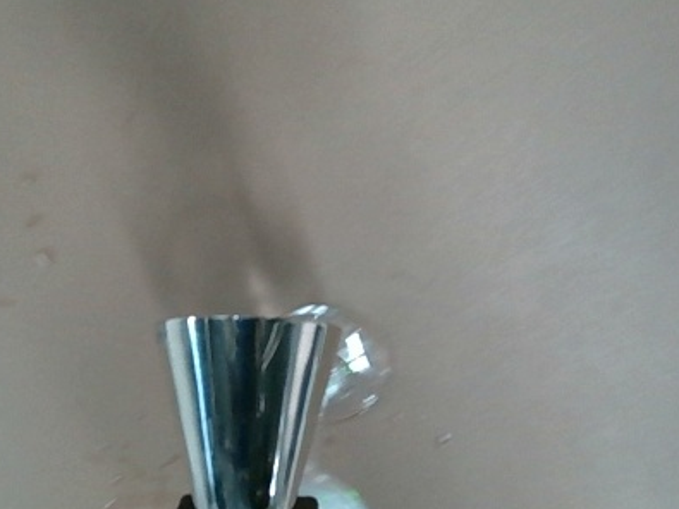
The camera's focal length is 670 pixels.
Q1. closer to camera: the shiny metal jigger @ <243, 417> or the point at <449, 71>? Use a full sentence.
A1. When the shiny metal jigger @ <243, 417> and the point at <449, 71> are compared by distance to the camera, the closer is the shiny metal jigger @ <243, 417>.

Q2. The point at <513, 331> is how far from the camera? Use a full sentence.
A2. Measured from the camera, the point at <513, 331> is 32.4 centimeters away.

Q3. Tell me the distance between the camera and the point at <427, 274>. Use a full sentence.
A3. From the lens, the point at <427, 274> is about 31.6 centimeters away.

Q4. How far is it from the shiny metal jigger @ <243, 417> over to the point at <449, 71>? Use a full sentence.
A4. The distance of the shiny metal jigger @ <243, 417> from the point at <449, 71> is about 19.7 centimeters.

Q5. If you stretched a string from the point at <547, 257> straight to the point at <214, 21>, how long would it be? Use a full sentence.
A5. The real-world distance between the point at <547, 257> and the point at <214, 21> is approximately 17.7 centimeters.

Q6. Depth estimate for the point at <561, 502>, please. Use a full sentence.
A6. Along the camera's viewing axis, the point at <561, 502> is 36.2 centimeters out.

